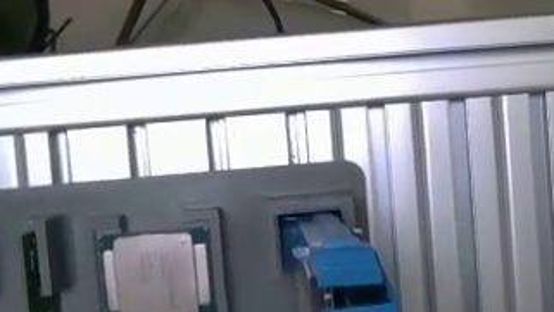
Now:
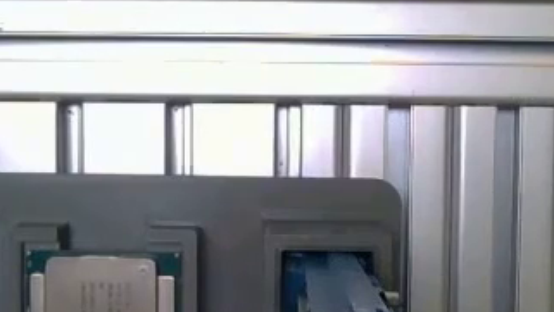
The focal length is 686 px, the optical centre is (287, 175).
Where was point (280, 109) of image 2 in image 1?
[289, 116]
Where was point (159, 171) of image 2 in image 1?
[201, 168]
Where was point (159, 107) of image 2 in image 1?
[201, 122]
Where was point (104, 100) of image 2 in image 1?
[157, 121]
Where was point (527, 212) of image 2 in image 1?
[480, 177]
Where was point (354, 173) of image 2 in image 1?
[347, 159]
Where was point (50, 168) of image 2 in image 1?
[123, 173]
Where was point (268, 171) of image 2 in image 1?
[282, 161]
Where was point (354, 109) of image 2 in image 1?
[343, 111]
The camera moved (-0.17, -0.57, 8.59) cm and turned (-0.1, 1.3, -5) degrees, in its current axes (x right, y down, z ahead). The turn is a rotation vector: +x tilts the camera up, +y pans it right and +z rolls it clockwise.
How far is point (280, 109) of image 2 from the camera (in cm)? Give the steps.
Same point in image 1: (289, 116)
Lens distortion: small
With the camera's turn undone = (289, 116) rotated by (0.1, -1.3, 5) degrees = (279, 115)
Shift in y = 115 − 109 = 6 px, too small to triangulate
Depth ≈ 25.4 cm
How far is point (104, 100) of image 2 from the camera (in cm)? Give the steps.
Same point in image 1: (157, 121)
Lens distortion: small
With the camera's turn undone = (157, 121) rotated by (0.1, -1.3, 5) degrees = (146, 108)
Shift in x = 146 − 104 = 42 px
Pixels from centre = 146 − 287 = -141 px
Depth = (focal length × move right − pixels from centre × move ahead) / shift = (686 × (-0.17) − (-141) × 8.59) / 42 = (-116.62 − (-1211.19)) / 42 = 1094.57 / 42 = 26.1 cm
